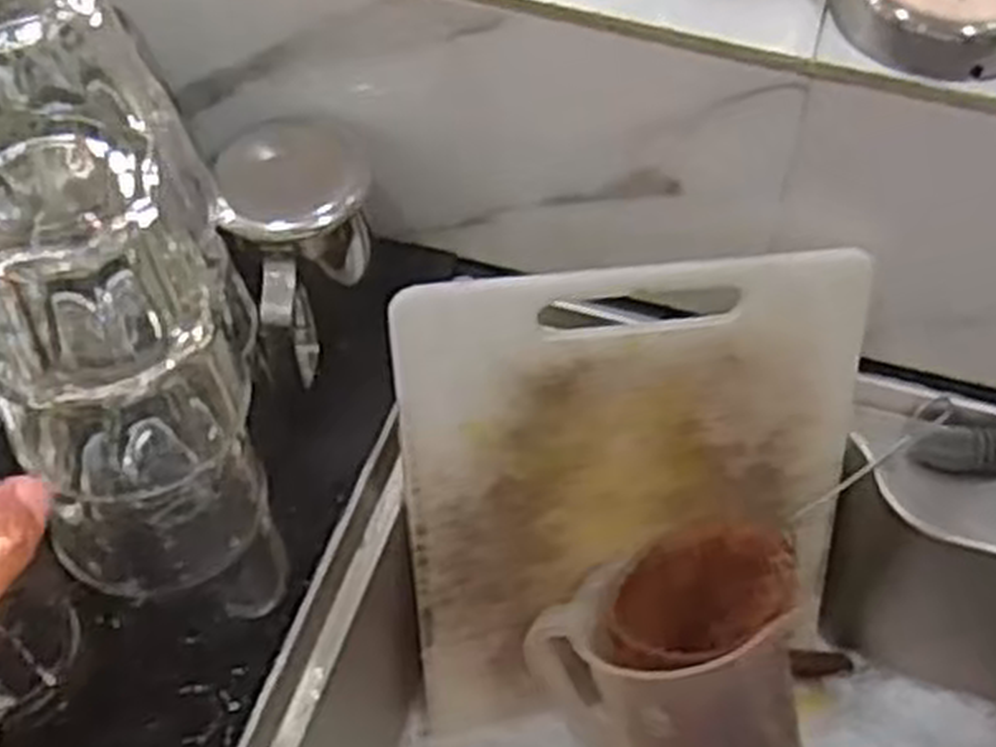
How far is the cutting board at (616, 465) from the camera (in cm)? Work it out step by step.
Edge pixels: (388, 336), (865, 336)
Physical size ≈ 27.1 cm
Size in pixels = 865 - 388 = 477 px
Focal length ≈ 1140 px
Depth = focal length · physical size / size in pixels = 1140 · 27.1 / 477 = 64.8 cm
